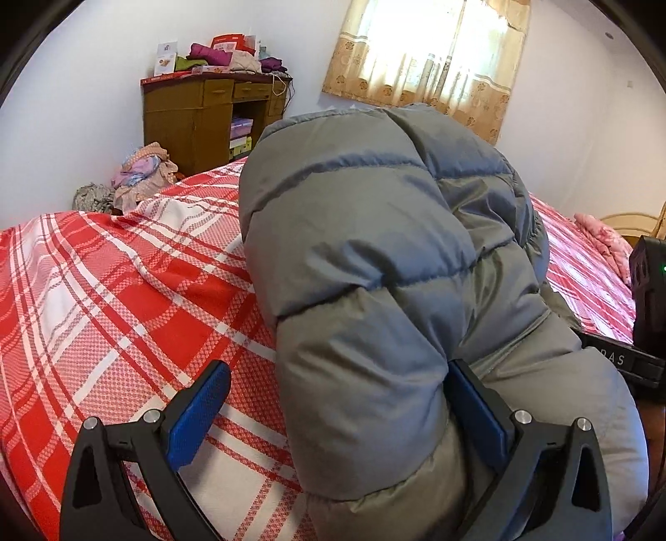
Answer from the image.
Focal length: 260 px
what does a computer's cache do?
it keeps recently or often used data close at hand so it can be fetched faster.
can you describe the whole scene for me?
a gripper with black fingers and blue pads is at a puffy grey padded item on a bed with red and white checked bedding. behind it there's a brown wooden desk piled with folded cloth and other things, with more clothes heaped nearby. light comes through a curtained window in a white wall.
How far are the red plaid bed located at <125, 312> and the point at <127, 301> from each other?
10 mm
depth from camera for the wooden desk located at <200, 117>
1085 mm
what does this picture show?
it shows a black gripper at a puffy grey padded item on a red and white checked bed in a bedroom.
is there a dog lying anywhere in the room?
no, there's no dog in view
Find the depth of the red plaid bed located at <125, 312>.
119 mm
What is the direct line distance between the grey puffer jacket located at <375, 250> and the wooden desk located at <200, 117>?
1605 mm
